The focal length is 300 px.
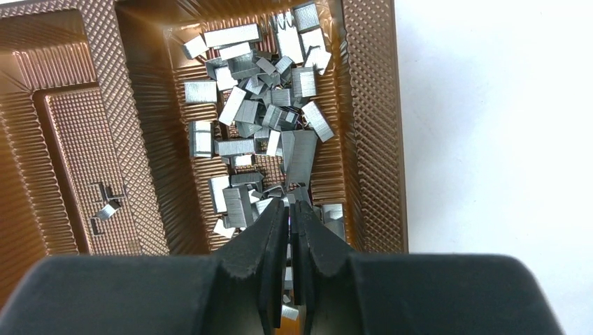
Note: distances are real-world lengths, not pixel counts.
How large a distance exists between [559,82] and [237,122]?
187mm

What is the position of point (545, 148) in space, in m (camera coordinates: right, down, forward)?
(0.150, -0.011, 0.179)

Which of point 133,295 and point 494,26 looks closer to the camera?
point 133,295

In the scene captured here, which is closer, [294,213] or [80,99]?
[294,213]

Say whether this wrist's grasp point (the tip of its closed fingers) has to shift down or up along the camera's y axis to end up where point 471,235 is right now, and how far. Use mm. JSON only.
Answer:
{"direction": "down", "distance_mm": 26}

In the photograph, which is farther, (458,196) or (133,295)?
(458,196)

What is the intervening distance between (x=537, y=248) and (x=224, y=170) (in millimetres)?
207

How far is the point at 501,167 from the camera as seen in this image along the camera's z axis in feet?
0.600

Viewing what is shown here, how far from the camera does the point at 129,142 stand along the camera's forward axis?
0.490ft

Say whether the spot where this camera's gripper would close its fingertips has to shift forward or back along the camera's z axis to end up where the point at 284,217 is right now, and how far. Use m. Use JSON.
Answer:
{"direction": "back", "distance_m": 0.030}

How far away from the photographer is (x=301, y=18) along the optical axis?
17.0 centimetres

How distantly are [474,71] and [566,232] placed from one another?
120 mm

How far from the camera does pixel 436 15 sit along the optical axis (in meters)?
0.166

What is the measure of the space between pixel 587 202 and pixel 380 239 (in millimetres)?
142

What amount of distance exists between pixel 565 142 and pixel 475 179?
5.5 cm

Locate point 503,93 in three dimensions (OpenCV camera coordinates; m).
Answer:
(0.121, -0.042, 0.173)

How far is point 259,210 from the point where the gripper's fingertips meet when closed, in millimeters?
46

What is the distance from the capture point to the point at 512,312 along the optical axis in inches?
1.17

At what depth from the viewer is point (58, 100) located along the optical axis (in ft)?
0.610

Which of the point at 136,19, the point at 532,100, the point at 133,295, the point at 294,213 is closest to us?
the point at 133,295

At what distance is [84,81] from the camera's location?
18.3 cm

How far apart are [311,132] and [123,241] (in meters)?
0.147

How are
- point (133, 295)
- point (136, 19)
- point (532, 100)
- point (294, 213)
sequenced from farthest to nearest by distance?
1. point (532, 100)
2. point (136, 19)
3. point (294, 213)
4. point (133, 295)

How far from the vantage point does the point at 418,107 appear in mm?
177

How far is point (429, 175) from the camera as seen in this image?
18.6 cm

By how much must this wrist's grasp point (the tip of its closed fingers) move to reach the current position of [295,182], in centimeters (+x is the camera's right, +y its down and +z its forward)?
(0.4, -0.9, 3.7)

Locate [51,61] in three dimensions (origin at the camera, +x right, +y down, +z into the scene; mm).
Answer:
(-146, -64, 181)
